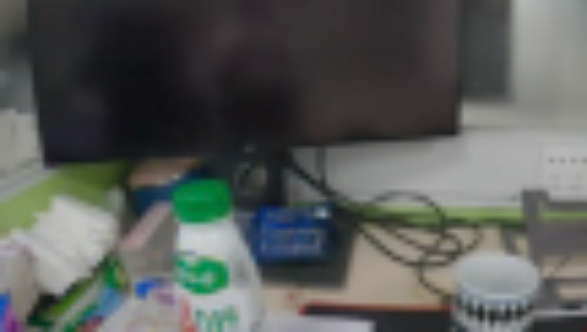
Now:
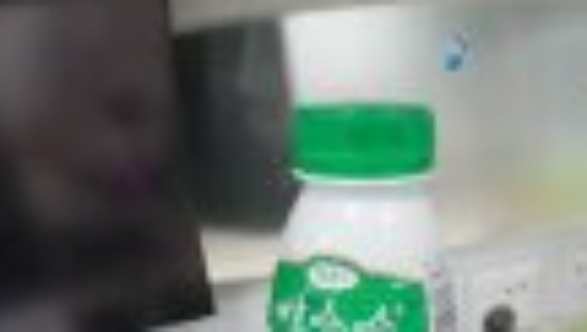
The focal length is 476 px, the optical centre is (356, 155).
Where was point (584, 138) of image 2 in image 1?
out of view
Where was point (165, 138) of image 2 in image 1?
[451, 16]
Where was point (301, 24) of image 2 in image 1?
out of view
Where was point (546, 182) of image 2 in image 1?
out of view
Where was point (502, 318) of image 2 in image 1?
out of view
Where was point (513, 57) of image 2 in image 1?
out of view
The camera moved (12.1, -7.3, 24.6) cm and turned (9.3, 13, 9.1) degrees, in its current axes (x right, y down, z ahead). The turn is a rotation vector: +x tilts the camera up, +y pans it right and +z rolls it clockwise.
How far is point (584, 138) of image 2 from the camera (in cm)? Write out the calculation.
In image 1: out of view, so can't triangulate
Depth by eye ~ 50.5 cm
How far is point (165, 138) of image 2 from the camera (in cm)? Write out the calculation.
In image 1: (451, 16)
Lens distortion: too large to triangulate
Depth by eye ~ 37.0 cm
